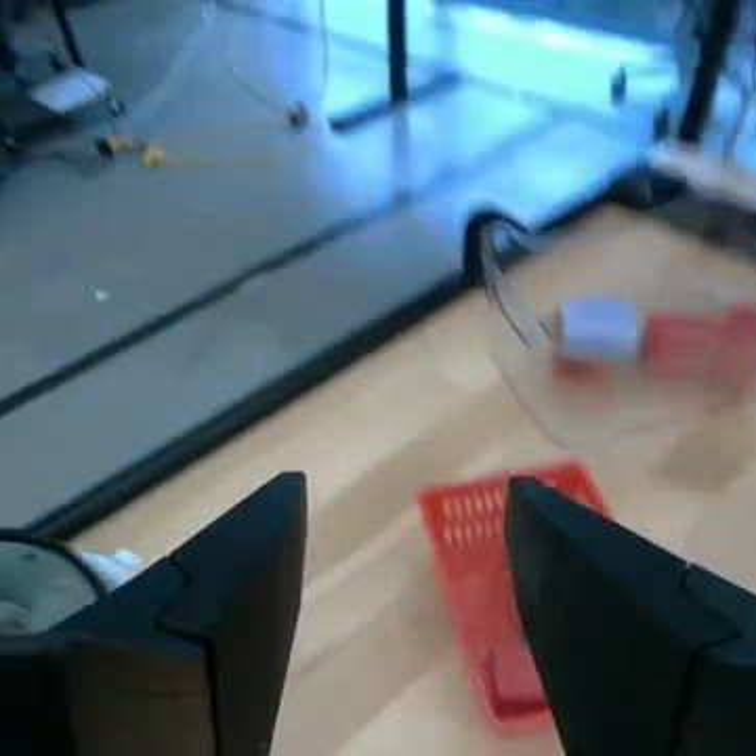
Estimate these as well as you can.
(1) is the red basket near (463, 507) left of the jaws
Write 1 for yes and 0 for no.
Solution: 0
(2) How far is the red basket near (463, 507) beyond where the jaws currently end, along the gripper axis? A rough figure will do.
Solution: 12 in
